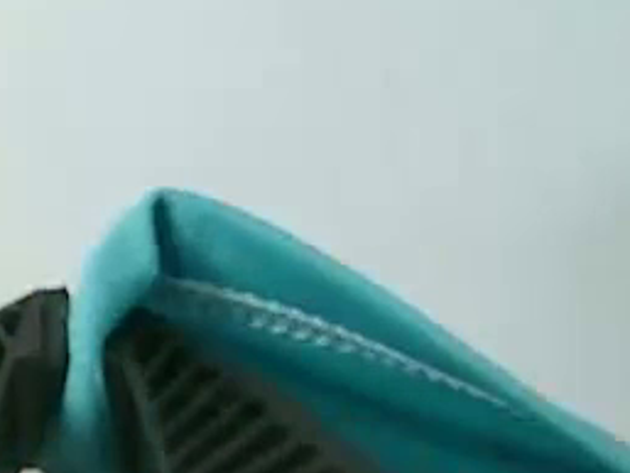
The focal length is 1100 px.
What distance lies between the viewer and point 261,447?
105 mm

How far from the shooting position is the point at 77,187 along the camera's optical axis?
508mm

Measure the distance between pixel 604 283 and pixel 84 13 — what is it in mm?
275

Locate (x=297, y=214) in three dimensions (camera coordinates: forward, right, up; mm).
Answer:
(524, -8, 10)

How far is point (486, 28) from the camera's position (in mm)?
504

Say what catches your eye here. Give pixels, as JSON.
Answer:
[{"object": "teal shirt", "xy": [390, 400]}]

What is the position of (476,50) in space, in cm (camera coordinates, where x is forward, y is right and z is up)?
(50.7, 7.2, 8.4)

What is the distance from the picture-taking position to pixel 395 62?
1.656 feet

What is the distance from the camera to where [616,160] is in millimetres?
534

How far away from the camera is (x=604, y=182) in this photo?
0.537 metres

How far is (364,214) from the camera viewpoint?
529 mm

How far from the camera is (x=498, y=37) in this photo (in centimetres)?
50.6

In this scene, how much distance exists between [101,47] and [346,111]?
0.116 metres

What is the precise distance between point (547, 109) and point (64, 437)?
1.398ft
